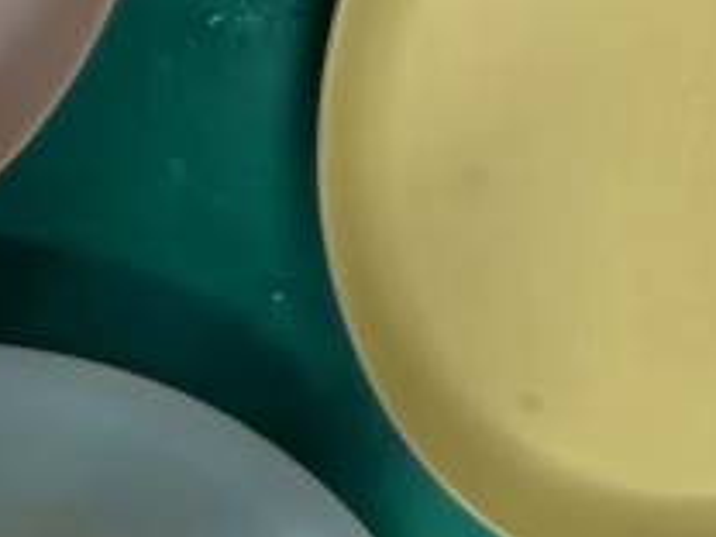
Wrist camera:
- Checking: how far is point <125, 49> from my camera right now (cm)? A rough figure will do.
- ~20 cm
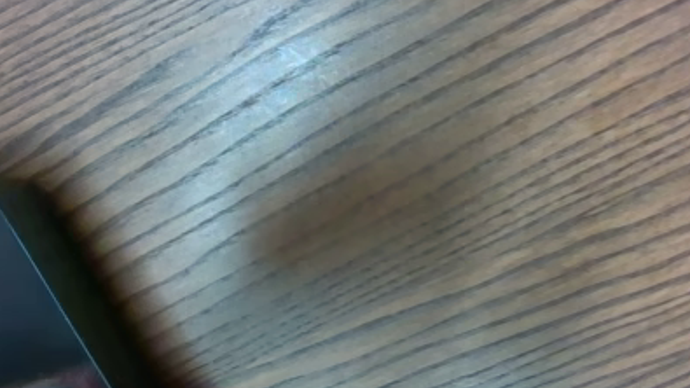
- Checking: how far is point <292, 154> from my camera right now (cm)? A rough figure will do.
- ~21 cm
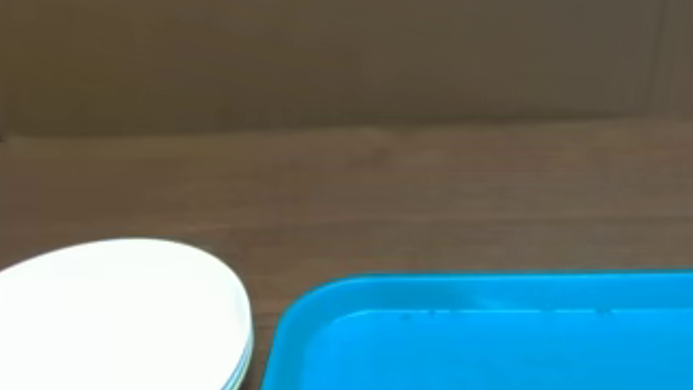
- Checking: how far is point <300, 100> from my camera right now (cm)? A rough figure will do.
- ~65 cm
